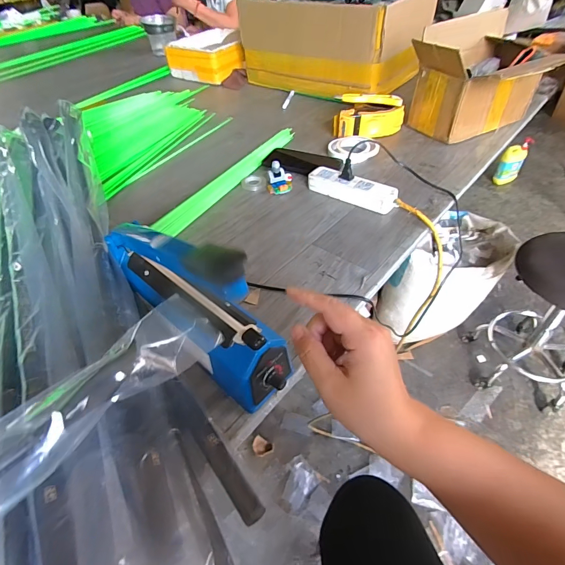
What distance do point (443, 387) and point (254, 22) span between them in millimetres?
1250

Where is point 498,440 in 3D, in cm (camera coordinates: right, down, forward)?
(63.5, 46.4, 105.2)

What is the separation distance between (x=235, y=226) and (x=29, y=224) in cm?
30.8

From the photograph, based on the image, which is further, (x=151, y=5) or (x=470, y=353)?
(x=151, y=5)

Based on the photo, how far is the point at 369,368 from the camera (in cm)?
24.9

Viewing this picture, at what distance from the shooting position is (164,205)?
2.244ft

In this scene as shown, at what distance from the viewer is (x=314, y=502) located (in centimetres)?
100.0

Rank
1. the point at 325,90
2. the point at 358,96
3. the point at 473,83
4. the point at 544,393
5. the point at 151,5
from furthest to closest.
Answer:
the point at 151,5
the point at 544,393
the point at 325,90
the point at 358,96
the point at 473,83

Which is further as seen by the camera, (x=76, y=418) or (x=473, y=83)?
(x=473, y=83)

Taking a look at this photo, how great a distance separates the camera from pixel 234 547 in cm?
90.9

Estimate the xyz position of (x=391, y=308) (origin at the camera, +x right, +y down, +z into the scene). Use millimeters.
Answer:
(386, 91, 1260)

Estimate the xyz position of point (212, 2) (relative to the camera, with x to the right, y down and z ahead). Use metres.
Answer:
(-0.327, -1.310, 1.676)

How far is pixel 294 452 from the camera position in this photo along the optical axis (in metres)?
1.076

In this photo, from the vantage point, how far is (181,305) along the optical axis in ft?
1.130

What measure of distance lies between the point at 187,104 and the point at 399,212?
2.470ft

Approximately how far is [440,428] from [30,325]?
41.3cm

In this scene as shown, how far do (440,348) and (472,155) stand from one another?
0.749 m

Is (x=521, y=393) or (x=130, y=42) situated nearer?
(x=521, y=393)

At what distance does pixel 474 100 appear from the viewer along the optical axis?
72.9cm

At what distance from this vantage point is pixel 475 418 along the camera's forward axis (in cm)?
109.9

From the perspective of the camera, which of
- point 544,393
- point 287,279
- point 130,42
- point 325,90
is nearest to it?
point 287,279

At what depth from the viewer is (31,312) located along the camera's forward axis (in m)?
0.402

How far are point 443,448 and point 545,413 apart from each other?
1.081 meters
